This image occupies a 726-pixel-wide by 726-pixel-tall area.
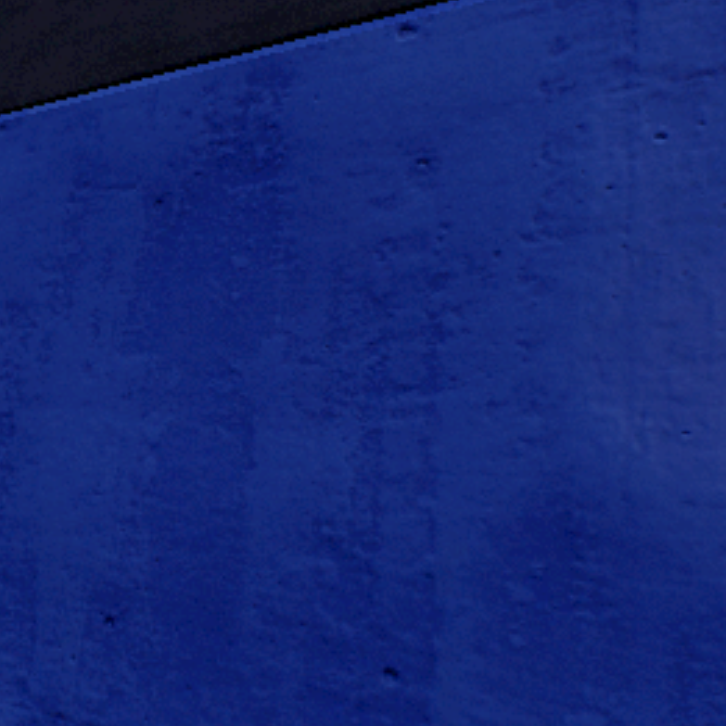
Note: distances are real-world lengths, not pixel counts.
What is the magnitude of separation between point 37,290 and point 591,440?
2.22 m

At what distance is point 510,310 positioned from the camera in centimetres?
260

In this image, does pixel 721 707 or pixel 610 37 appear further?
pixel 610 37

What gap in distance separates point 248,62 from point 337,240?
2.75 feet

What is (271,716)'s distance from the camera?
2647 millimetres

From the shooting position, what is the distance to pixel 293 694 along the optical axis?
8.64 feet

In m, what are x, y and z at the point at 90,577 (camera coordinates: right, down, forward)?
(-0.97, 0.76, 3.04)

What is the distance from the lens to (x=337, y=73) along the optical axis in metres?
3.03

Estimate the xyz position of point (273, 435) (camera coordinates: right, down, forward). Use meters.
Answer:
(-0.30, 0.23, 2.84)

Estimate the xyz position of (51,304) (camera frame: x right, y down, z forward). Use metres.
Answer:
(-1.25, -0.23, 3.41)

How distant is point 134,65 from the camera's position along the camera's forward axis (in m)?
3.47

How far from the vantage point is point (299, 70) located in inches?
122

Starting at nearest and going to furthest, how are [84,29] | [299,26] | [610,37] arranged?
[610,37]
[299,26]
[84,29]

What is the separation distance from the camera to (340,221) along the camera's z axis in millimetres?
2902

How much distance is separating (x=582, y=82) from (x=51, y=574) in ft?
7.89

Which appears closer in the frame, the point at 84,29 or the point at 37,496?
the point at 37,496

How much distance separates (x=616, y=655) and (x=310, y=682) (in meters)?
0.87

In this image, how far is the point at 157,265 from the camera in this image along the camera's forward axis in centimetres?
321

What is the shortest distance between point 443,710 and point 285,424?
3.13ft

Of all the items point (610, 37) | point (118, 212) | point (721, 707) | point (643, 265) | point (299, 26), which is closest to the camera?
point (721, 707)

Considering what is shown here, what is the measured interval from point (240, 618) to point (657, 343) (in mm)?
1457

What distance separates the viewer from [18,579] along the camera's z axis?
3188 millimetres

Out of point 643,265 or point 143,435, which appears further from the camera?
point 143,435
